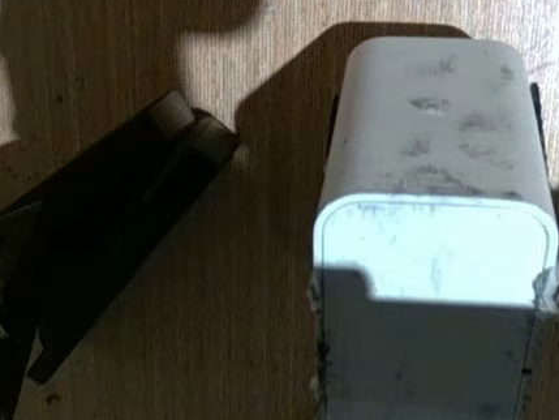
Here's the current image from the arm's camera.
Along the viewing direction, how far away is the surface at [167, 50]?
157 millimetres.

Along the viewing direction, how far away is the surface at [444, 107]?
114 millimetres.

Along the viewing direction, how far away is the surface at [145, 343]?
175 millimetres.

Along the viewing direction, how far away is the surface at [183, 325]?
173 millimetres.

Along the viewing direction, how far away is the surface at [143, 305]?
172 millimetres.

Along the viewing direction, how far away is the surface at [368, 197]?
98 millimetres.

